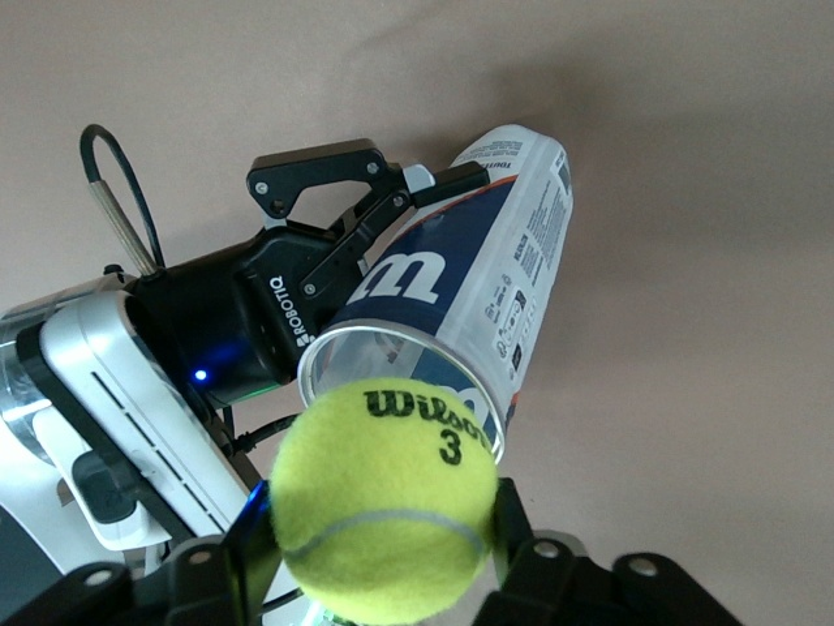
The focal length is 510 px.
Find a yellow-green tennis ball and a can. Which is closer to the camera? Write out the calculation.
Yellow-green tennis ball: pixel (383, 488), depth ≈ 12.3 cm
Can: pixel (447, 312), depth ≈ 15.0 cm
Depths: 12.3 < 15.0
Closer to the camera: yellow-green tennis ball
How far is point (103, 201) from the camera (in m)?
0.21
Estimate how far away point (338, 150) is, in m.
0.21
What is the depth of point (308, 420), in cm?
13.7
